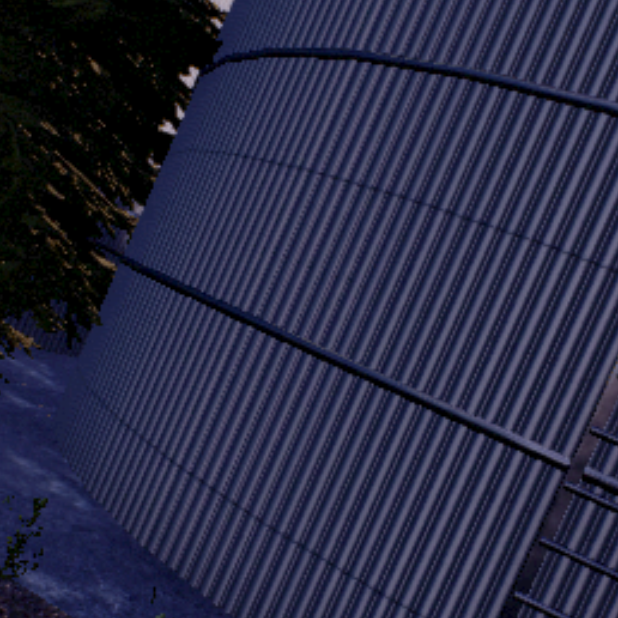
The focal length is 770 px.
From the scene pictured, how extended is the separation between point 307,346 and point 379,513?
188 centimetres

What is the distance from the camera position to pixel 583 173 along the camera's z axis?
694 cm

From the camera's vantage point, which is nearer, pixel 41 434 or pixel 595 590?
pixel 595 590

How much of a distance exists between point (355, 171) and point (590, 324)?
2.98 meters

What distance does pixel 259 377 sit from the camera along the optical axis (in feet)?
26.9

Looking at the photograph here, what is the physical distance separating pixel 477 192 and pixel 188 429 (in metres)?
4.05

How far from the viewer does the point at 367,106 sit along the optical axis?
27.6 feet

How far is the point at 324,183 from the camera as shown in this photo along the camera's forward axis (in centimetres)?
845

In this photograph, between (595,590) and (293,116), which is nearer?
(595,590)

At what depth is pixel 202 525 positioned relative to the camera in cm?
808

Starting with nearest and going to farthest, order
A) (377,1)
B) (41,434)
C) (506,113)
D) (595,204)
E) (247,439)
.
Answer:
(595,204) < (506,113) < (247,439) < (377,1) < (41,434)

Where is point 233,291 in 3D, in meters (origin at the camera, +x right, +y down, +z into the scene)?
(-0.81, -0.16, 8.87)

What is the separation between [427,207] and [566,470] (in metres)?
2.90

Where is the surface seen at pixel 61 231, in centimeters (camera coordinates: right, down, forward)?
(-381, -114, 1264)

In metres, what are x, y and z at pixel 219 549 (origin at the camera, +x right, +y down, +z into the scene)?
(-0.91, 2.53, 7.86)

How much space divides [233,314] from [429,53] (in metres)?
3.43

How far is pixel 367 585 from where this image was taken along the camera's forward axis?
694 centimetres

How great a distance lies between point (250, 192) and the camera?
9.27 m

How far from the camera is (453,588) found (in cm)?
664

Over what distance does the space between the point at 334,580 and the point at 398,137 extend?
176 inches

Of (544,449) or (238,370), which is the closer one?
(544,449)

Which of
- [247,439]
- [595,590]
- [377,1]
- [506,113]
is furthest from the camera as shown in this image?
[377,1]

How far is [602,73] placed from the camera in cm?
708
